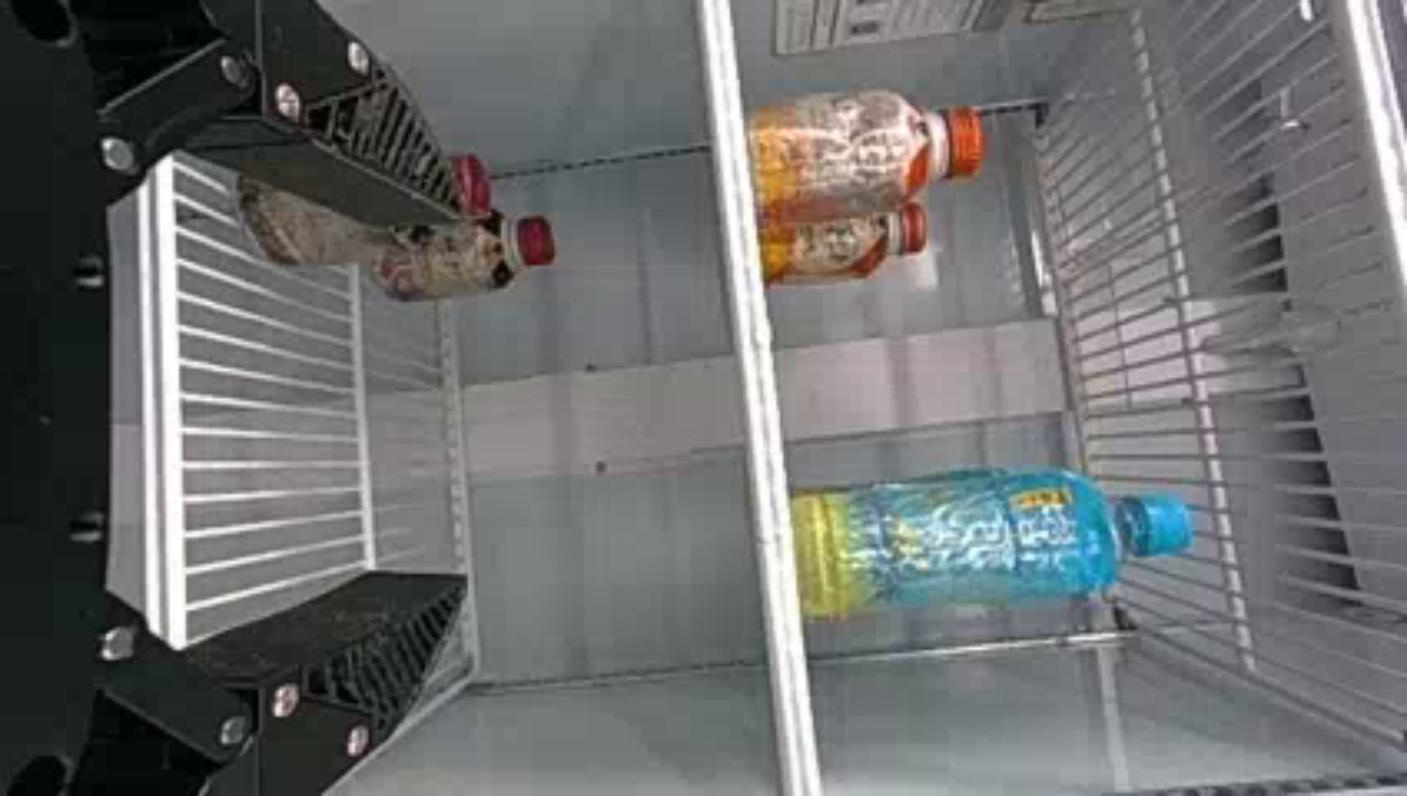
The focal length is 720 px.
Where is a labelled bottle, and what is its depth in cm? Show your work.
Location: (851, 150)
Opposite edges: (861, 93), (875, 215)
Apparent size = sqrt((875 - 861)**2 + (215 - 93)**2) = 123 px
Physical size ~ 6.4 cm
Distance from the camera = focal length * physical size / apparent size = 720 * 6.4 / 123 = 37.5 cm
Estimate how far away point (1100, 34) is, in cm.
53.0
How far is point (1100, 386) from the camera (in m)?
0.613
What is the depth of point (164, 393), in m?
0.338
